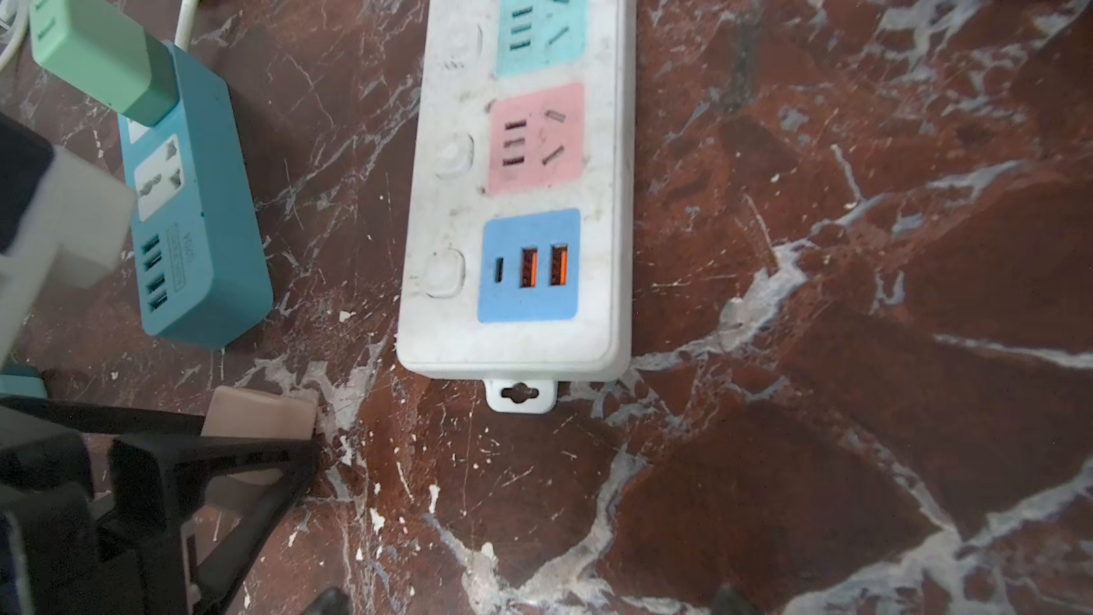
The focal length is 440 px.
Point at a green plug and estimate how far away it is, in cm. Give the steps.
Pixel: (98, 59)
Edges: (79, 89), (127, 16)
Apparent span = √((127 − 79)² + (89 − 16)²) = 87 px
Real span ≈ 4.1 cm
Distance = focal length × real span ÷ apparent span = 440 × 4.1 ÷ 87 = 20.7 cm
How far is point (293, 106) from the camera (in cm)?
24.3
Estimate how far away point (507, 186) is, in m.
0.150
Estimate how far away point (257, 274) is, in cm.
22.2
